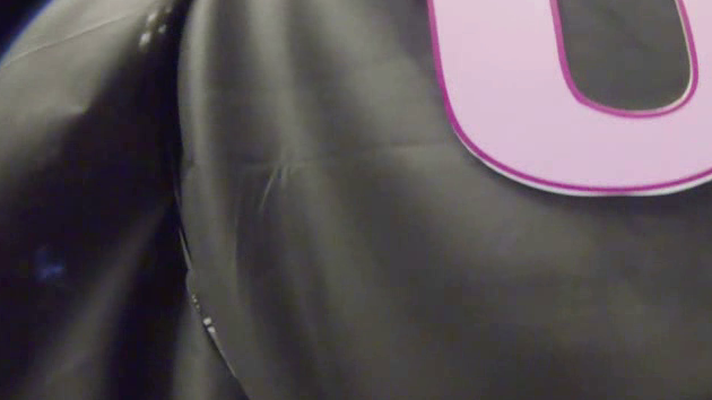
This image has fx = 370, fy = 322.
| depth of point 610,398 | 20.3 centimetres |
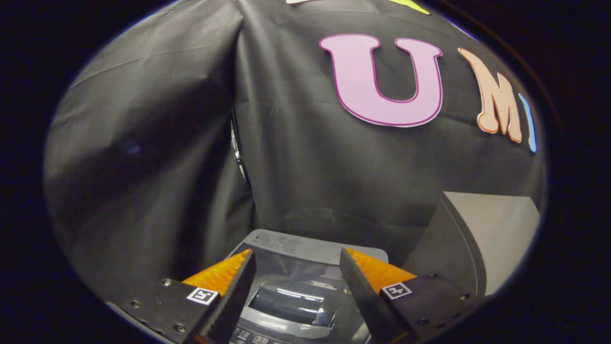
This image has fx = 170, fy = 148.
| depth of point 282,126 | 32.2 centimetres |
